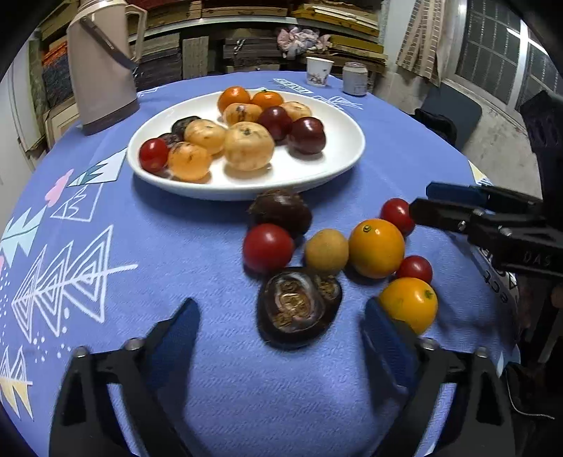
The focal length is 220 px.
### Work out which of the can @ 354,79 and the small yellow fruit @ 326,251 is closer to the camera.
small yellow fruit

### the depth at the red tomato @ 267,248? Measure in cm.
11.7

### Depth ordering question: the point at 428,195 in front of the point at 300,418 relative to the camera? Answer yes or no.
no

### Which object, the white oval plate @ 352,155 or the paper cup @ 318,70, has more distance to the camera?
paper cup

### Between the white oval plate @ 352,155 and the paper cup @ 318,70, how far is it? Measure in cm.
45.0

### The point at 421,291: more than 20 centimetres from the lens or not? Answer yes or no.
no

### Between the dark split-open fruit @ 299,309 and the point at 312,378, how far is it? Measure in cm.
4.0

